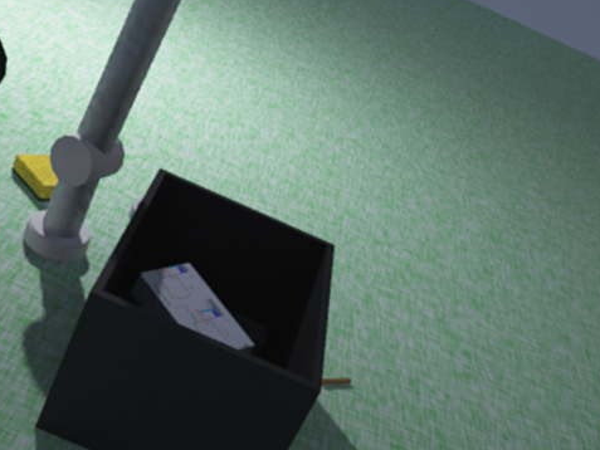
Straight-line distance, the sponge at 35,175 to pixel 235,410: 0.7 meters.
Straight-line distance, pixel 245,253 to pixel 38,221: 0.3 meters.
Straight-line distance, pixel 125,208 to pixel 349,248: 0.5 meters.
